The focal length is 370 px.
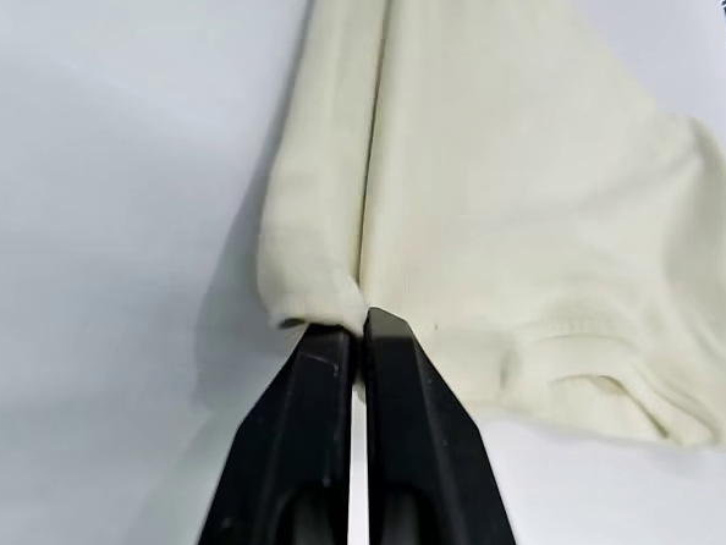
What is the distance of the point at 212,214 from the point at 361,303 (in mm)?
48

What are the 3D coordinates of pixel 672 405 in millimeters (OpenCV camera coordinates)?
(162, 69, 190)

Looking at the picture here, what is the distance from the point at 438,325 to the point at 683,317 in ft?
0.609

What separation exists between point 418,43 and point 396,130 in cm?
4.5

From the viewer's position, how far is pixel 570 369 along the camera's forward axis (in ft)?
0.507

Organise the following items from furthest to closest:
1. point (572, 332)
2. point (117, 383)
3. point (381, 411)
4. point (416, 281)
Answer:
point (572, 332) → point (416, 281) → point (117, 383) → point (381, 411)

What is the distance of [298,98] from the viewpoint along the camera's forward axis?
0.121 meters

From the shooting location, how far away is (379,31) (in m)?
0.143

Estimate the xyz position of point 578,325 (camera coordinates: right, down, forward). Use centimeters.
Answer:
(9.2, 2.3, 15.8)

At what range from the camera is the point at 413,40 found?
150 millimetres

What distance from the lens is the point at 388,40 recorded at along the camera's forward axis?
144mm

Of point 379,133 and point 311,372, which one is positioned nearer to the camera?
point 311,372

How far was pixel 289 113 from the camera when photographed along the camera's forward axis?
117mm

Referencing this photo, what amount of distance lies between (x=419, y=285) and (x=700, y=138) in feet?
1.002

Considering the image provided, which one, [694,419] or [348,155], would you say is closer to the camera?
[348,155]

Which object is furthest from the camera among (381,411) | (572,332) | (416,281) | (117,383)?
(572,332)

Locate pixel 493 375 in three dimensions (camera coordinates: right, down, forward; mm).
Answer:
(46, 36, 129)

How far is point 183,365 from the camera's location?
9.0 centimetres

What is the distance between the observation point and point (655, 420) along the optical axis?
0.609 ft

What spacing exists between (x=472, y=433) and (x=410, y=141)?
0.344 ft

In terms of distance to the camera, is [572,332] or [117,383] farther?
[572,332]

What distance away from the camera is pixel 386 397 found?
0.205 ft

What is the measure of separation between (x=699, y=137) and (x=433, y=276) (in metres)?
0.299
